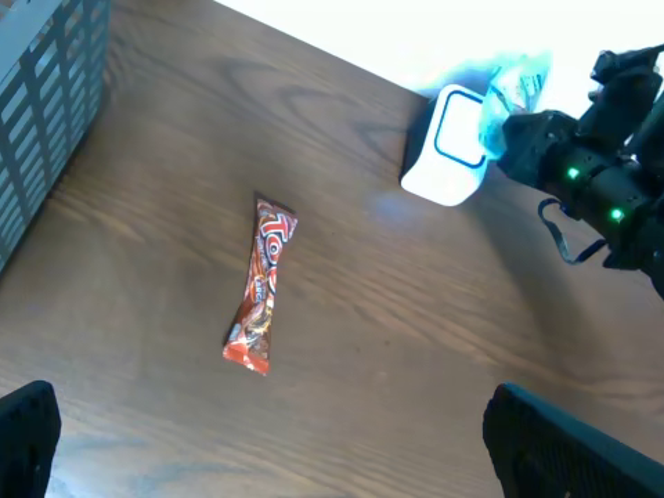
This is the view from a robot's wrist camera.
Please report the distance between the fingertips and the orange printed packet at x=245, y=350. Roughly 36.6 centimetres.
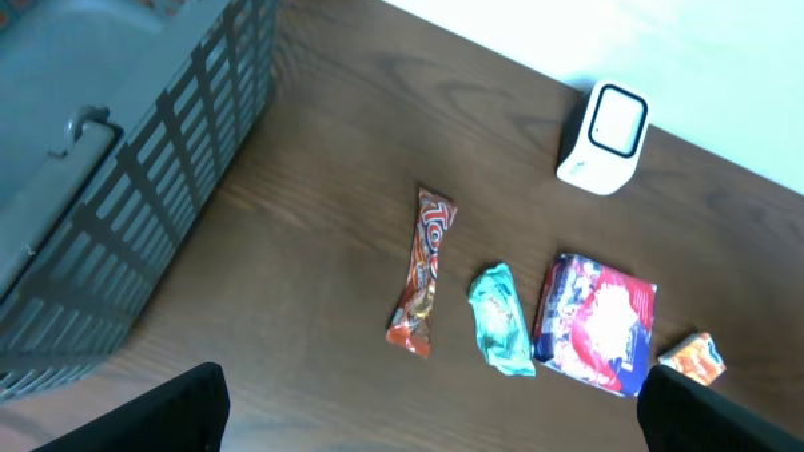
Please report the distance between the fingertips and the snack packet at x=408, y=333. Roughly 35.5 centimetres.
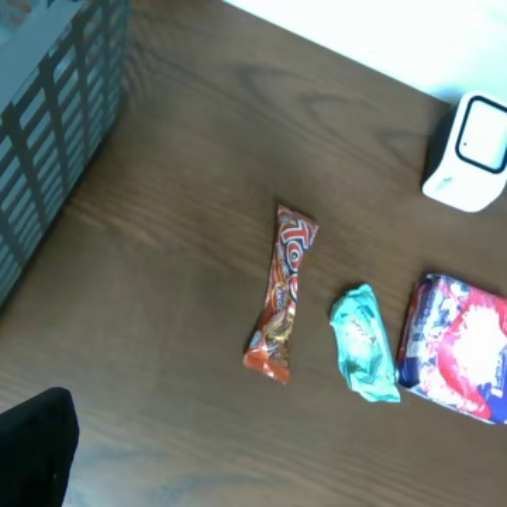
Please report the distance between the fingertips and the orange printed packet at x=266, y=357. Roughly 35.6 centimetres.
